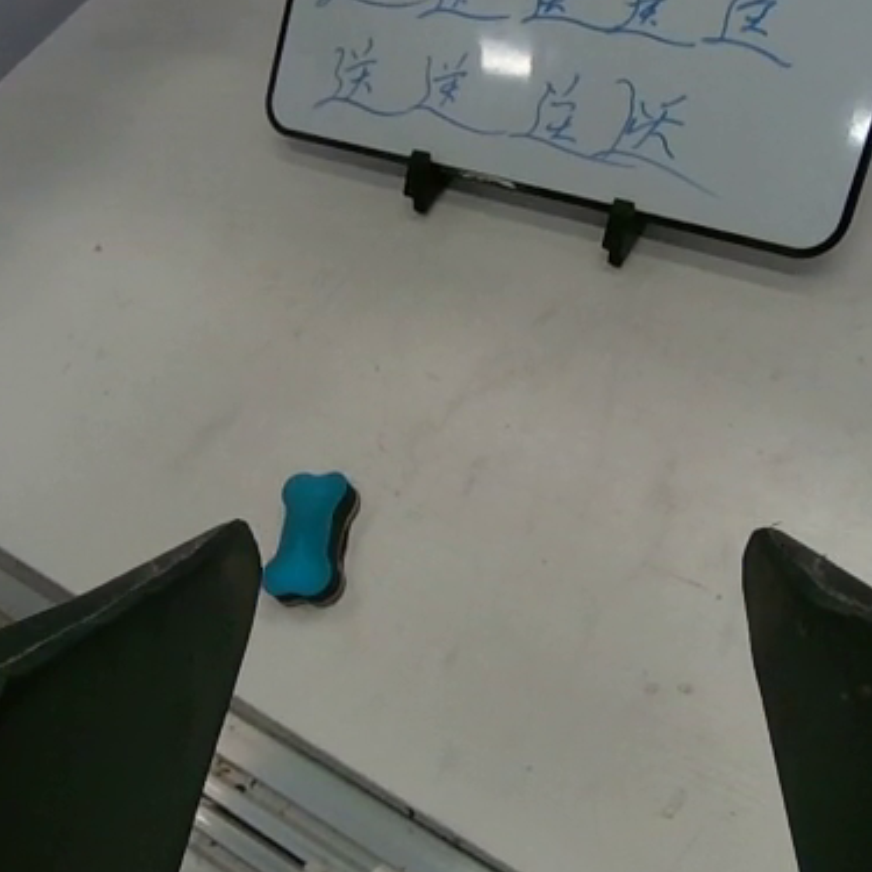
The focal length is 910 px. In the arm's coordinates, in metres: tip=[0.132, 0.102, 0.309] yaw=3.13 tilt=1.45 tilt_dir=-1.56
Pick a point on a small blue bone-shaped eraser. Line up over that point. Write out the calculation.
Small blue bone-shaped eraser: pixel (308, 568)
Going straight down, the gripper lands at: (654, 838)
Offset right in the image ≈ -0.171 m
Offset up in the image ≈ 0.132 m
Image right, in the arm's axes = (cos(yaw), sin(yaw)) = (cos(3.13), sin(3.13)) = (-1.000, 0.012)
Image up, in the arm's axes = (-sin(yaw), cos(yaw)) = (-0.012, -1.000)
Move = offset right * image right + offset up * image up = -0.171 * (-1.000, 0.012) + 0.132 * (-0.012, -1.000) = (0.169, -0.134) m
New position = tip + move = (0.132, 0.102) + (0.169, -0.134) = (0.301, -0.032) m
Length of the move = sqrt(0.169^2 + (-0.134)^2) = 0.216 m
Lined up before the move (within 0.02 m)? 0.216 >= 0.02, so no
